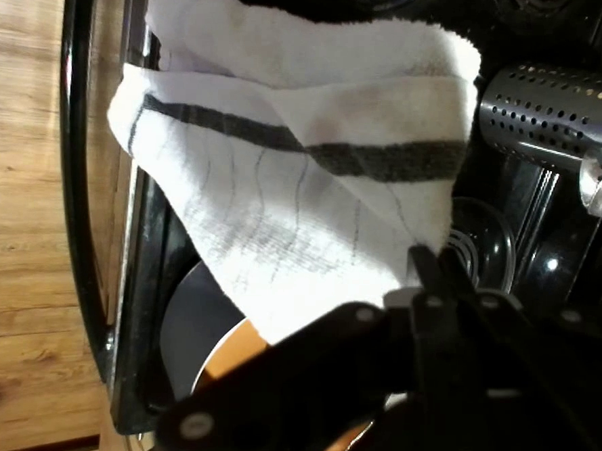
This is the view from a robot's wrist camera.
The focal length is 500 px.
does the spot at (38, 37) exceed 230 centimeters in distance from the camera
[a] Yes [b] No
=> [b] No
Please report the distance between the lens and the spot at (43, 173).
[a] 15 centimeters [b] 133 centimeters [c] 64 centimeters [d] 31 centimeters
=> [b] 133 centimeters
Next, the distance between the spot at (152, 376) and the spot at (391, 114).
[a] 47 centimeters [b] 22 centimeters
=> [a] 47 centimeters
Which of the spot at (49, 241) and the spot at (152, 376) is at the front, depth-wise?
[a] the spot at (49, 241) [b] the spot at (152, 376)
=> [b] the spot at (152, 376)
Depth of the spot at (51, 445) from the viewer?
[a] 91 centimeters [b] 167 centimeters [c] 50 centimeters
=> [b] 167 centimeters
